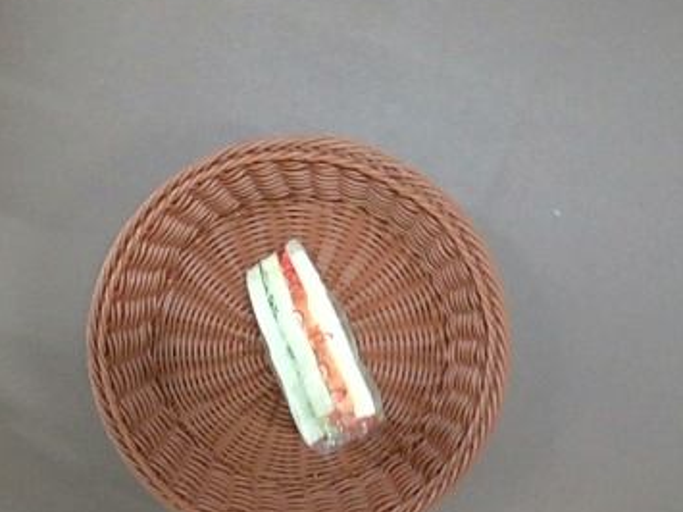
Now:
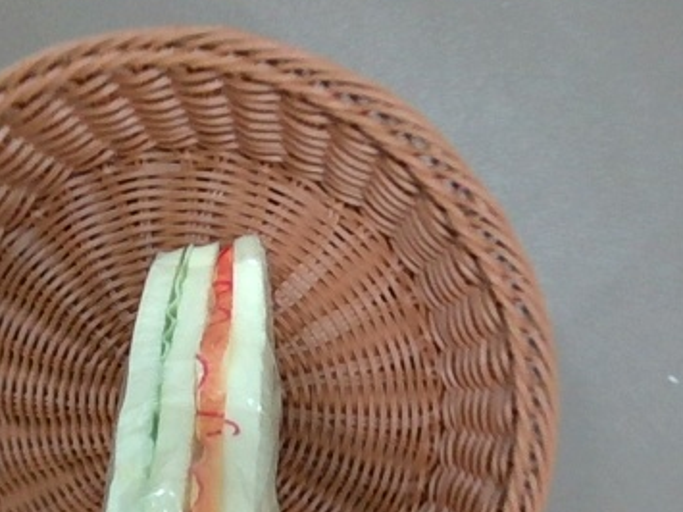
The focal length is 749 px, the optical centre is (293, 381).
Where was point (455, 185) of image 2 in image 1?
[385, 168]
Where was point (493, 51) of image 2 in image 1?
[375, 82]
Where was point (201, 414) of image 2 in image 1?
[310, 336]
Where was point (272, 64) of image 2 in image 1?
[267, 150]
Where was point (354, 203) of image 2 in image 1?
[337, 198]
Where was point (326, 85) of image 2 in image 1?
[298, 148]
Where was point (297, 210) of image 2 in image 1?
[308, 216]
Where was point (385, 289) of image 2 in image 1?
[374, 236]
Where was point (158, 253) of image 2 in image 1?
[246, 271]
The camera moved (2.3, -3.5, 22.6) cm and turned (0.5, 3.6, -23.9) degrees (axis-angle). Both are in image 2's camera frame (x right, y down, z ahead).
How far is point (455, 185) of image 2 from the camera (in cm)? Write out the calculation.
In image 1: (385, 168)
Lens distortion: small
Without the rotation = (385, 168) rotated by (-0.5, -3.6, 23.9) degrees = (415, 222)
Parallax in x = 415 - 455 = -40 px
Pixels from centre = 415 - 293 = 122 px
Depth = (focal length × move right - pixels from centre × move ahead) / parallax = (749 × 2.3 - 122 × 22.6) / (-40) = (1722.7 - 2757.2) / (-40) = -1034.5 / (-40) = 25.9 cm
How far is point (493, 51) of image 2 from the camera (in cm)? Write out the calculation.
In image 1: (375, 82)
Lens distortion: small
Without the rotation = (375, 82) rotated by (-0.5, -3.6, 23.9) degrees = (440, 141)
Parallax in y = 141 - 51 = 90 px
Pixels from centre = 141 - 381 = -240 px
Depth = (focal length × move down - pixels from centre × move ahead) / parallax = (749 × (-3.5) - (-240) × 22.6) / 90 = (-2621.5 - (-5424)) / 90 = 2802.5 / 90 = 31.1 cm
